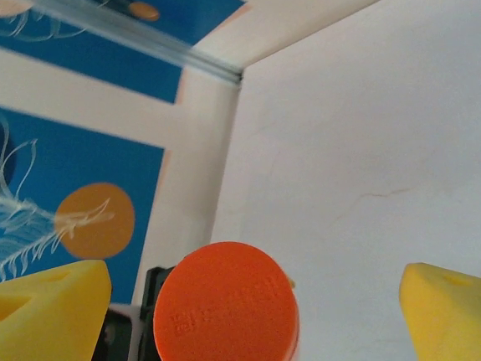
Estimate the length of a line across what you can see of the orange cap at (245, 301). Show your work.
Physical size ≈ 4.7 cm
Opposite edges: (157, 301), (295, 301)
Size in the image = 295 − 157 = 138 px
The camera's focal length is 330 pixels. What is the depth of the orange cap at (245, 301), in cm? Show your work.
Distance from the camera = focal length × physical size ÷ size in the image = 330 × 4.7 ÷ 138 = 11.2 cm
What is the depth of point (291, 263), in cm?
51.2
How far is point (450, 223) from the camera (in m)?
0.33
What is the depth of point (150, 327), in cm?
21.1
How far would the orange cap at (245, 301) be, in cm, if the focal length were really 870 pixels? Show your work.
Distance from the camera = focal length × physical size ÷ size in the image = 870 × 4.7 ÷ 138 = 29.6 cm
